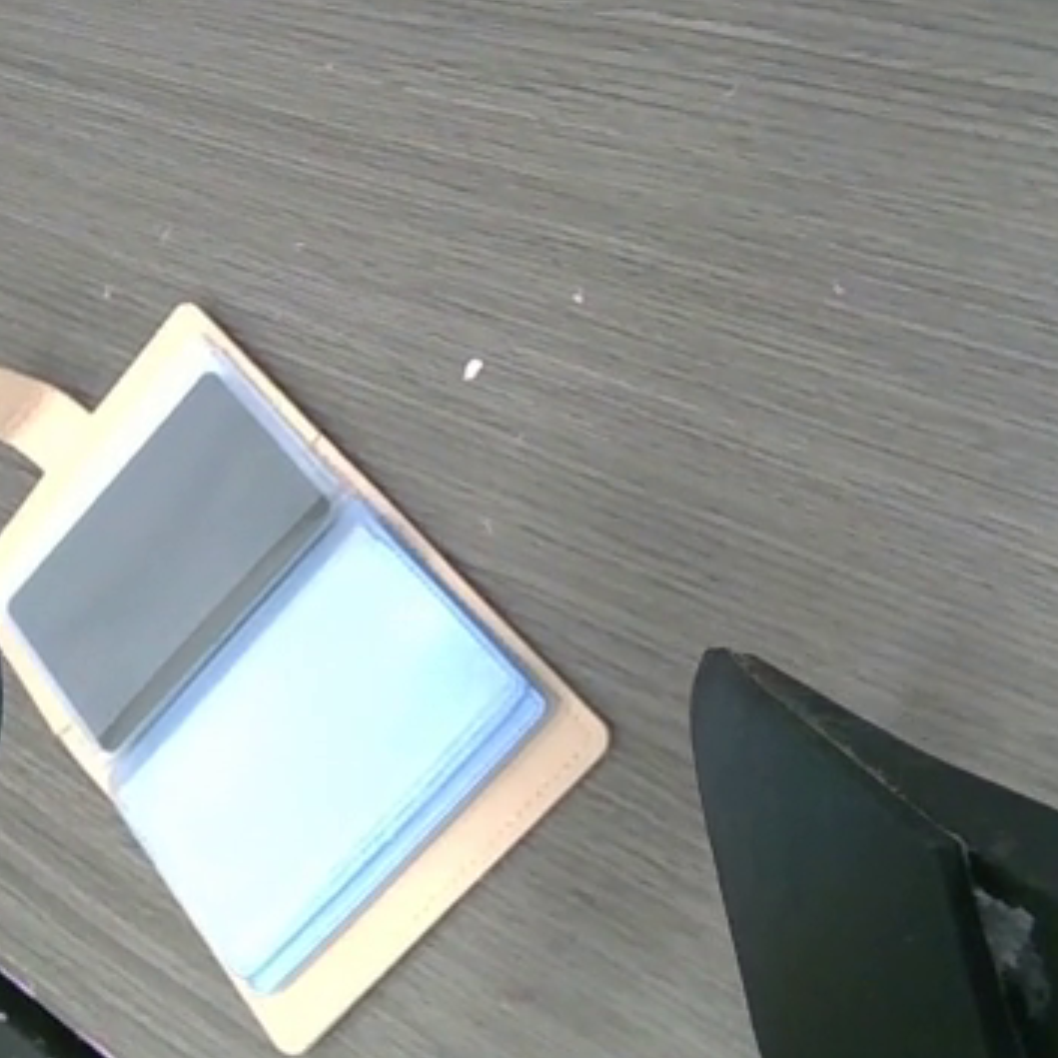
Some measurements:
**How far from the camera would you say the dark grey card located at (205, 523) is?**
About 32 cm from the camera.

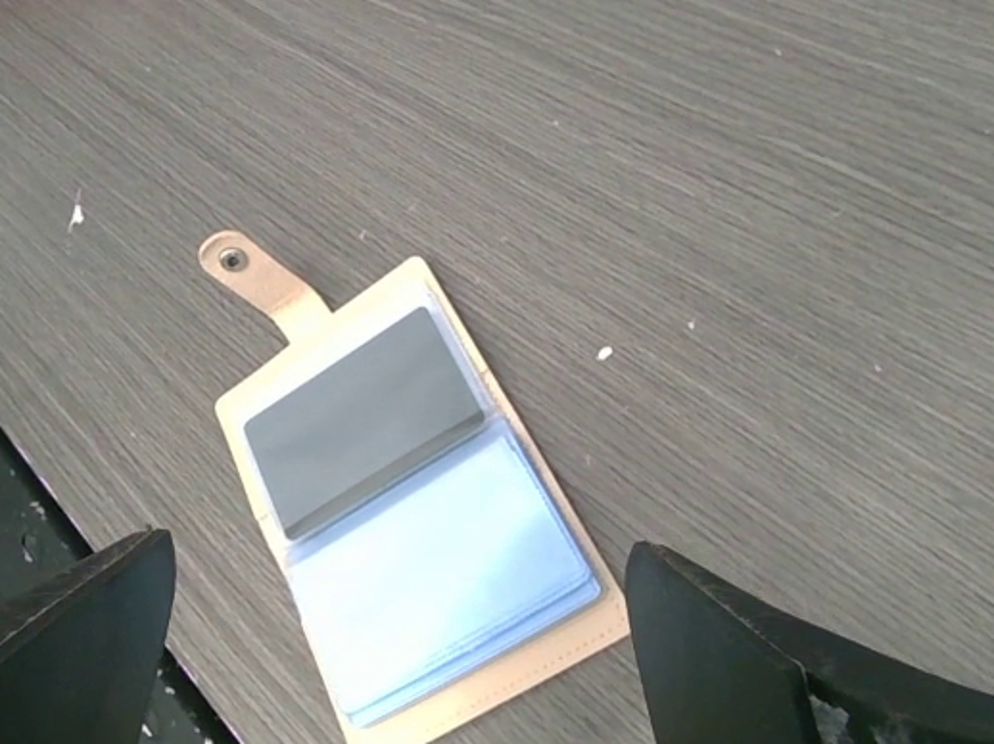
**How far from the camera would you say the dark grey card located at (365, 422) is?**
About 30 cm from the camera.

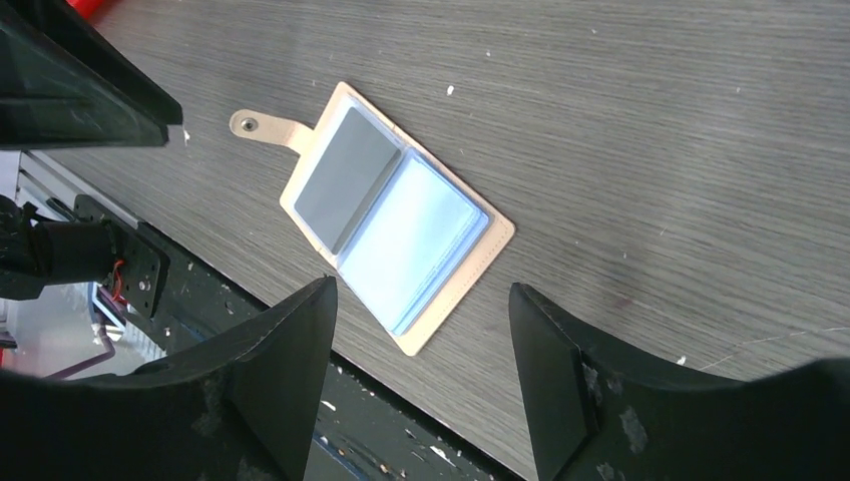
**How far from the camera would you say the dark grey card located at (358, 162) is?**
About 28 cm from the camera.

